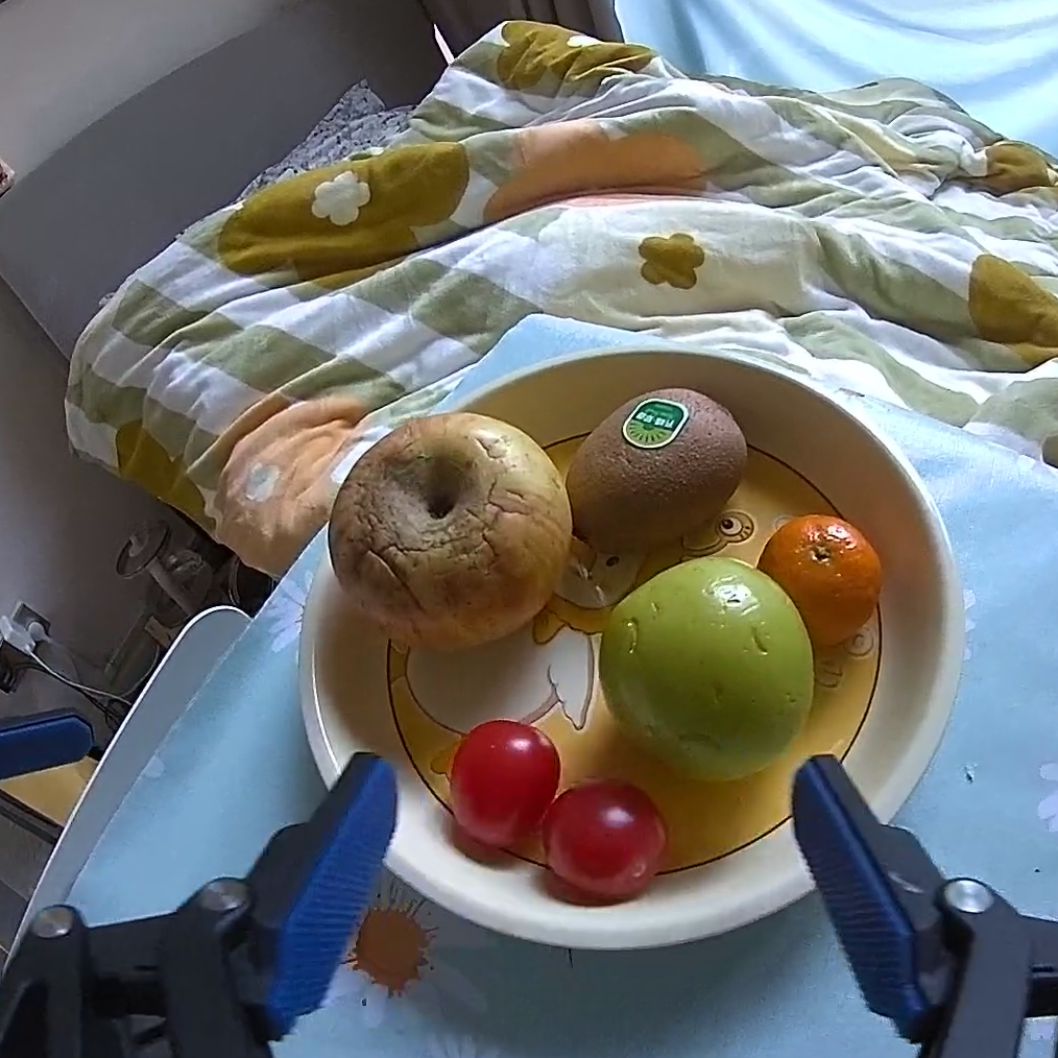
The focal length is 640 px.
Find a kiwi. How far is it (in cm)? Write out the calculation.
Location: (657, 484)
Edges: (614, 409), (690, 534)
Apparent size = sqrt((690 - 614)^2 + (534 - 409)^2) = 146 px
Real size ≈ 4.7 cm
Depth = focal length * real size / apparent size = 640 * 4.7 / 146 = 20.6 cm
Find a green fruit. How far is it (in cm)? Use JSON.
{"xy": [707, 669], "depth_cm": 14.0}
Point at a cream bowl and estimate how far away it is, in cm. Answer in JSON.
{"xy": [921, 534], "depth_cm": 16.8}
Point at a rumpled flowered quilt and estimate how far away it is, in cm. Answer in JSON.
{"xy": [692, 233], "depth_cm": 55.9}
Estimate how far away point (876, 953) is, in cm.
7.0
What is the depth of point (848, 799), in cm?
9.1
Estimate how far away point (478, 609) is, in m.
0.169
